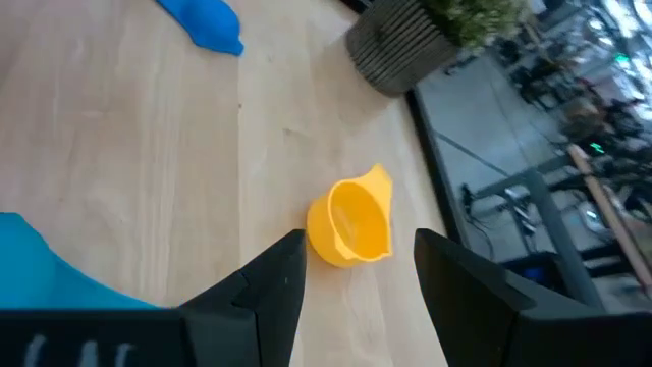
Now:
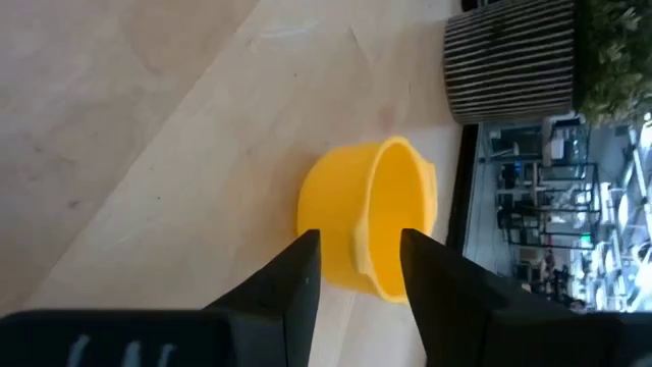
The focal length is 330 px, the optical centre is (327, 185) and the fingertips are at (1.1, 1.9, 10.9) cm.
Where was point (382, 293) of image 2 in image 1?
[364, 259]
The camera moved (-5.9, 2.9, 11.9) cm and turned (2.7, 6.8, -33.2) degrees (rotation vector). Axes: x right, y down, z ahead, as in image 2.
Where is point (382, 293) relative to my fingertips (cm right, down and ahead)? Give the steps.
In image 1: (364, 259)
Lens distortion: small
Without the rotation = (364, 259) rotated by (-2.7, -6.8, 33.2) degrees = (275, 272)
Shift in x = 275 - 382 = -107 px
Pixels from centre = 275 - 327 = -52 px
Depth = (focal length · move right - pixels from centre · move ahead) / shift = (330 · (-5.9) - (-52) · 11.9) / (-107) = (-1947 - (-618.8)) / (-107) = -1328.2 / (-107) = 12.4 cm
Right of the camera = (x - centre x) · depth / focal length = (382 - 327) · 12.4 / 330 = 2.1 cm
Down from the camera = (y - centre y) · depth / focal length = (293 - 185) · 12.4 / 330 = 4.1 cm
Offset = (right, down, depth) - fingertips = (2.1, 4.1, 12.4) - (1.1, 1.9, 10.9) = (1.0, 2.2, 1.5) cm
Is that point where the fingertips would close? no
